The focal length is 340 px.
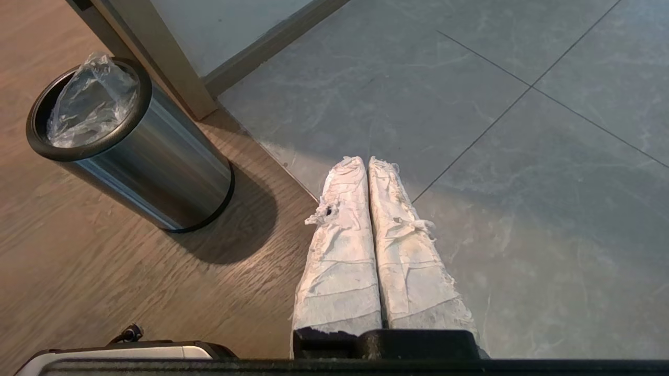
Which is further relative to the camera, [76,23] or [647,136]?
[76,23]

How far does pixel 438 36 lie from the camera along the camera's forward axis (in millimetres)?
987

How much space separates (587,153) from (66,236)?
127.2 centimetres

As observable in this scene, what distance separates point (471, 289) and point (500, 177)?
271 mm

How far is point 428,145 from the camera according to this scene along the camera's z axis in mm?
832

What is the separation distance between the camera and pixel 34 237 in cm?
82.4

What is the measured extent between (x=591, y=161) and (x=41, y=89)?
156.2 cm

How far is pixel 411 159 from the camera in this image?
0.820 m

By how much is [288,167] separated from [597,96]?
31.92 inches

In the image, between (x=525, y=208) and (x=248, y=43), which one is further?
(x=248, y=43)

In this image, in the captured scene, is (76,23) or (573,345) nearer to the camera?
(573,345)

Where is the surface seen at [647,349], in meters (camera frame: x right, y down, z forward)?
(0.578, 0.293, 0.624)

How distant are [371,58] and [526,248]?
0.641 metres

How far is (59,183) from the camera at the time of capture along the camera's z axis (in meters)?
0.885

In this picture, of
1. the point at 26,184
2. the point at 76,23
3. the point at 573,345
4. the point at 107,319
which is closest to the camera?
the point at 573,345

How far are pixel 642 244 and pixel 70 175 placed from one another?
54.20 inches

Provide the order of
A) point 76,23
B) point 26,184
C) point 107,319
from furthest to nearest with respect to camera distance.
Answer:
point 76,23 → point 26,184 → point 107,319

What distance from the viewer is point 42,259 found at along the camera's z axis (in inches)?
31.39

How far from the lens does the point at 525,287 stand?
0.683 metres

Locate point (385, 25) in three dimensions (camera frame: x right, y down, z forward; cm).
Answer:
(15.1, -50.4, 102.4)

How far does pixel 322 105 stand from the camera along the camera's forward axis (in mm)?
913

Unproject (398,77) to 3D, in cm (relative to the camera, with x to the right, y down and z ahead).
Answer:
(17.2, -31.4, 93.2)

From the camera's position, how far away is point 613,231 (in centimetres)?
71.9
